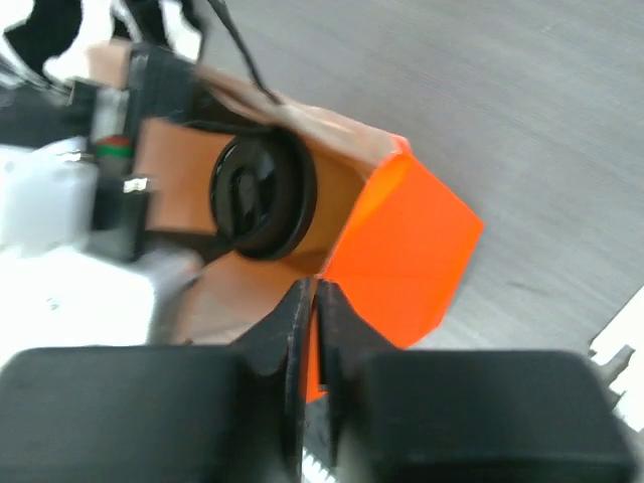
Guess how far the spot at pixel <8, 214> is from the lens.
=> approx. 75 millimeters
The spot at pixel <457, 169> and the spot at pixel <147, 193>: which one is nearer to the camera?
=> the spot at pixel <147, 193>
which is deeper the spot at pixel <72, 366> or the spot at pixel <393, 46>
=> the spot at pixel <393, 46>
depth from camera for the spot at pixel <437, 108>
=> approx. 416 millimeters
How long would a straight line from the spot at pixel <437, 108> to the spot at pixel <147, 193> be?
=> approx. 386 millimeters
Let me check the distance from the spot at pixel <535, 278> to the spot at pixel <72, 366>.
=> approx. 422 millimeters
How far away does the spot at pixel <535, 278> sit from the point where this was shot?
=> approx. 386 millimeters
